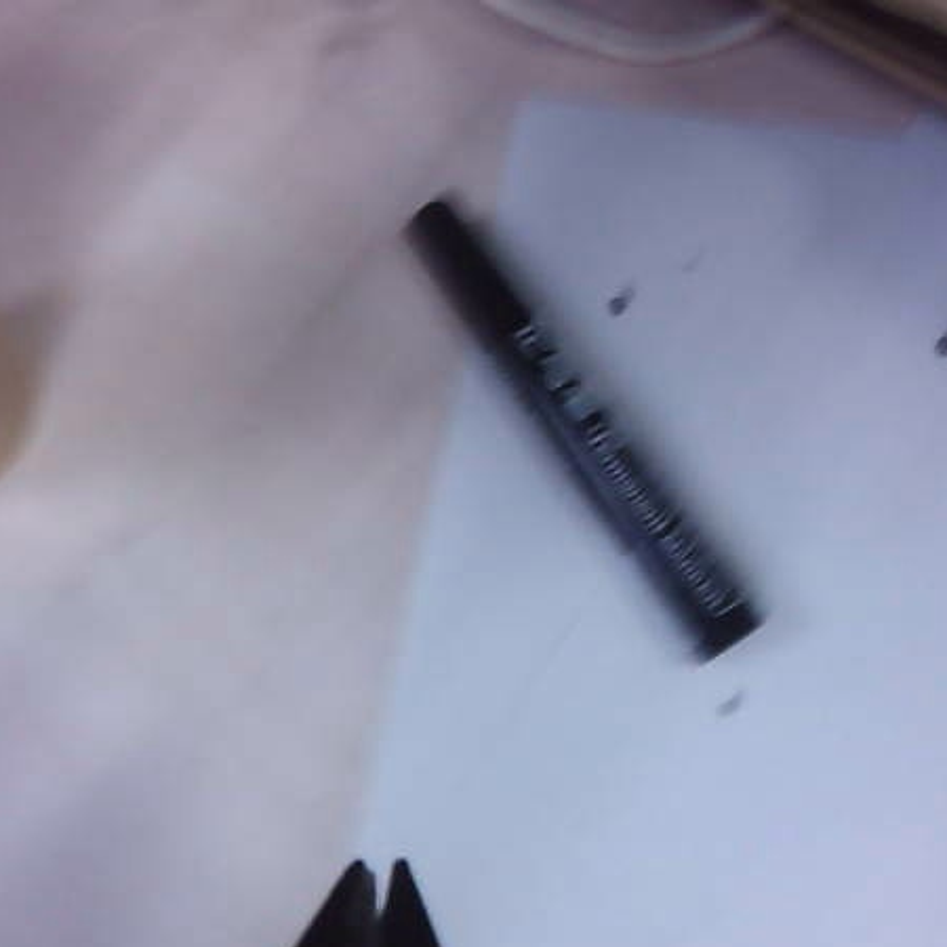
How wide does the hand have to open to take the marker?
1.7 cm
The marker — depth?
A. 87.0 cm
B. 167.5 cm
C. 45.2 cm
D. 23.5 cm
D
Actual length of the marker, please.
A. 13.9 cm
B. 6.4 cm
A
